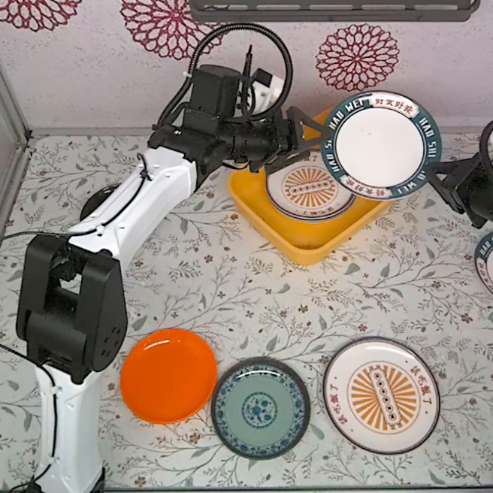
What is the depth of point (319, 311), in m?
0.970
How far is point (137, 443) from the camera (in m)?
0.831
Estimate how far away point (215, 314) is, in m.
0.965
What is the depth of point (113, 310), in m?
0.537
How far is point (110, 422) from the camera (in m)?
0.848
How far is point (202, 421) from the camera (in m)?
0.849
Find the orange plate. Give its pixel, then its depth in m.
(167, 376), 0.875 m
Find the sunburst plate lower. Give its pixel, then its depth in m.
(379, 394), 0.870 m
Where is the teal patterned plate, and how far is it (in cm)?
(261, 406), 85.9 cm
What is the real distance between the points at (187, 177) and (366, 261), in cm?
49.4
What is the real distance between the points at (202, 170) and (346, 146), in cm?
26.4
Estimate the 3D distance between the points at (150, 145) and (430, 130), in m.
0.429
